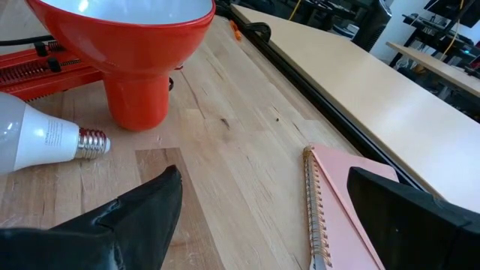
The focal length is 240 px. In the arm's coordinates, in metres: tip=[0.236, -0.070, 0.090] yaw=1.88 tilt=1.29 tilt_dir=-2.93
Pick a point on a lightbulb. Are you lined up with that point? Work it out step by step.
Lightbulb: at (42, 139)
Where the gripper would land if it went straight down: below the image
Gap right in the image ~ -0.131 m
Gap up in the image ~ 0.051 m
Image right, in the arm's axes = (cos(yaw), sin(yaw)) = (cos(1.88), sin(1.88)) = (-0.304, 0.953)
Image up, in the arm's axes = (-sin(yaw), cos(yaw)) = (-0.953, -0.304)
Move = gap right * image right + gap up * image up = -0.131 * (-0.304, 0.953) + 0.051 * (-0.953, -0.304) = (-0.009, -0.140) m
New position = tip + move = (0.236, -0.070) + (-0.009, -0.140) = (0.227, -0.210) m
Distance to move = sqrt((-0.009)**2 + (-0.140)**2) = 0.140 m
Lined up (within 0.02 m)? 0.140 >= 0.02, so no
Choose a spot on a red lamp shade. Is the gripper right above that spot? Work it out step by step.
Red lamp shade: at (133, 37)
Where the gripper would land if it went straight down: below the image
Gap right in the image ~ -0.083 m
Gap up in the image ~ 0.069 m
Image right, in the arm's axes = (cos(yaw), sin(yaw)) = (cos(1.88), sin(1.88)) = (-0.304, 0.953)
Image up, in the arm's axes = (-sin(yaw), cos(yaw)) = (-0.953, -0.304)
Move = gap right * image right + gap up * image up = -0.083 * (-0.304, 0.953) + 0.069 * (-0.953, -0.304) = (-0.041, -0.100) m
New position = tip + move = (0.236, -0.070) + (-0.041, -0.100) = (0.195, -0.170) m
Distance to move = sqrt((-0.041)**2 + (-0.100)**2) = 0.108 m
Lined up (within 0.02 m)? 0.108 >= 0.02, so no
